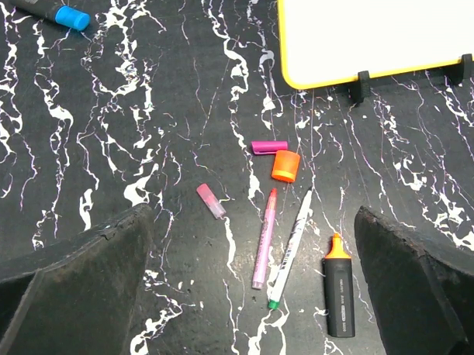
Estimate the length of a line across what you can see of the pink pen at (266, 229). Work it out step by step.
Real size ~ 10.5 cm
Opposite edges: (257, 288), (274, 188)
Size in pixels = sqrt((274 - 257)**2 + (288 - 188)**2) = 101 px
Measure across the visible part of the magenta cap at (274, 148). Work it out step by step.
Real size ~ 4.0 cm
Opposite edges: (252, 148), (287, 148)
Size in pixels = 287 - 252 = 35 px
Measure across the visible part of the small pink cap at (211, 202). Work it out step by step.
Real size ~ 4.0 cm
Opposite edges: (200, 186), (222, 216)
Size in pixels = sqrt((222 - 200)**2 + (216 - 186)**2) = 37 px
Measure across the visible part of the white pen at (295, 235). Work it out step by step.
Real size ~ 13.3 cm
Opposite edges: (271, 308), (312, 187)
Size in pixels = sqrt((312 - 271)**2 + (308 - 187)**2) = 128 px
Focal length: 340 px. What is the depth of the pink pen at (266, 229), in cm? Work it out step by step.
Depth = focal length * real size / size in pixels = 340 * 10.5 / 101 = 35.3 cm
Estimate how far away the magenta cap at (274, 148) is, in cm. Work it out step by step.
Depth = focal length * real size / size in pixels = 340 * 4.0 / 35 = 38.9 cm
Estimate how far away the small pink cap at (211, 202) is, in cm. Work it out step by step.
Depth = focal length * real size / size in pixels = 340 * 4.0 / 37 = 36.8 cm
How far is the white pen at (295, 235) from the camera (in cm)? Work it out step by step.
Depth = focal length * real size / size in pixels = 340 * 13.3 / 128 = 35.3 cm
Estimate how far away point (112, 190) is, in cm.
35.8
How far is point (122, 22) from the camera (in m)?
0.446
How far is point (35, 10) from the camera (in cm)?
42.8
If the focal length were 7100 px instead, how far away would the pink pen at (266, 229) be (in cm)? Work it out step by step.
Depth = focal length * real size / size in pixels = 7100 * 10.5 / 101 = 738.1 cm
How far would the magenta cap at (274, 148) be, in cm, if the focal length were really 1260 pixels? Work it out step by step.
Depth = focal length * real size / size in pixels = 1260 * 4.0 / 35 = 144.0 cm
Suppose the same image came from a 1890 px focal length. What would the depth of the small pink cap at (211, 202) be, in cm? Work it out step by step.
Depth = focal length * real size / size in pixels = 1890 * 4.0 / 37 = 204.3 cm
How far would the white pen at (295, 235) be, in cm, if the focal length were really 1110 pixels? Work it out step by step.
Depth = focal length * real size / size in pixels = 1110 * 13.3 / 128 = 115.3 cm
